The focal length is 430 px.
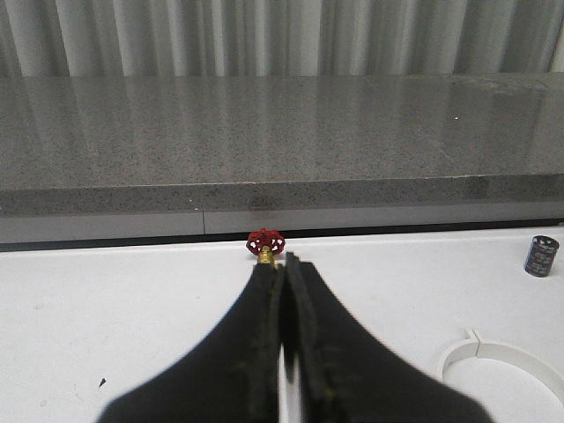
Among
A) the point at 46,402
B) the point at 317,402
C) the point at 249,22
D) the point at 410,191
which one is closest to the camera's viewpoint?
the point at 317,402

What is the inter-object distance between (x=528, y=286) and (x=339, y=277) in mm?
230

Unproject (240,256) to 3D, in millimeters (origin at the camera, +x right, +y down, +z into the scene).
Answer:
(-59, 88, 596)

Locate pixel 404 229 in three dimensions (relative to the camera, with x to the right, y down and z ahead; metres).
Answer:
(0.180, 0.056, 0.644)

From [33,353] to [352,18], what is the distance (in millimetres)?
984

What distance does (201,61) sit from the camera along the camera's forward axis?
1.12 metres

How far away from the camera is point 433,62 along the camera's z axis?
3.855 feet

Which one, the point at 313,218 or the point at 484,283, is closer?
the point at 484,283

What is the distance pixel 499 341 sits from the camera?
0.45m

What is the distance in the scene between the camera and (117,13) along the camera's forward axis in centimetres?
102.7

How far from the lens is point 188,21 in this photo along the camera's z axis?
3.465ft

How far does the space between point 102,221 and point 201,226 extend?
0.13m

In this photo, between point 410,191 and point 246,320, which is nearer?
point 246,320

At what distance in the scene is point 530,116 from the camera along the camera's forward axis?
824 millimetres

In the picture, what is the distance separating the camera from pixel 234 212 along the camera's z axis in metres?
0.61

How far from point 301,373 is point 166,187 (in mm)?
524

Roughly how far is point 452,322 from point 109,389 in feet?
1.19

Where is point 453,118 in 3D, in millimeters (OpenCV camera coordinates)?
(322, -139, 820)

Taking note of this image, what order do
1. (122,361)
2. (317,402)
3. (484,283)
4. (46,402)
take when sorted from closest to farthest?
(317,402) < (46,402) < (122,361) < (484,283)

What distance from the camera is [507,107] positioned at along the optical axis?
0.88m

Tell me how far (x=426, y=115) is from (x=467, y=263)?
0.35 m

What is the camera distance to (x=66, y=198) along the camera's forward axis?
0.57 meters

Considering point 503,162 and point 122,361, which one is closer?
point 122,361
